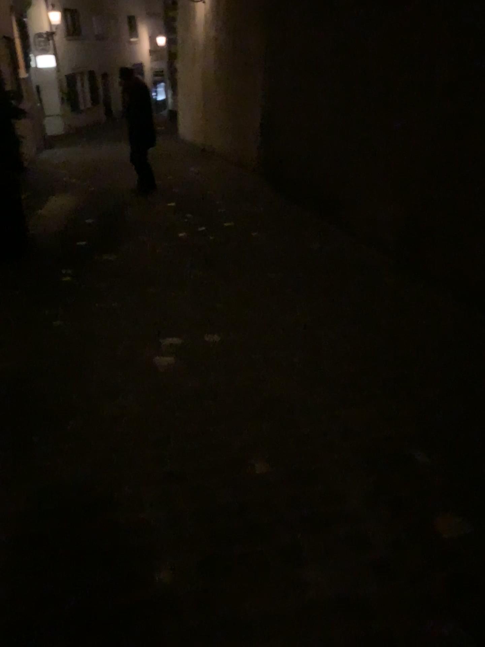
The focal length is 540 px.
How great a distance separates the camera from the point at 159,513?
5.85 feet

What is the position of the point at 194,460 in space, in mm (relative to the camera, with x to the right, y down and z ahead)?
(-179, 548, 2051)

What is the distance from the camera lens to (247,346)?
2.94 m

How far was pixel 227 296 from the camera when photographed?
3.65 meters

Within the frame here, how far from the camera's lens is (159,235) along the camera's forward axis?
4.95m

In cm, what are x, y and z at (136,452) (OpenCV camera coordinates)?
(-41, 53, 209)

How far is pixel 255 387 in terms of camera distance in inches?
101

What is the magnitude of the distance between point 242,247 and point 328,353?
2.08 meters

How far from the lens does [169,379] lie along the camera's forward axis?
2627 millimetres

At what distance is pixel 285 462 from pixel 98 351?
1342 millimetres

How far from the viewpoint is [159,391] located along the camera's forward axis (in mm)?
2521

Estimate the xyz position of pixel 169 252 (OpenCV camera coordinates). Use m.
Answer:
(-0.61, -0.54, 4.52)

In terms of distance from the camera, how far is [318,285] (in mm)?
3742

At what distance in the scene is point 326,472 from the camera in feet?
6.49
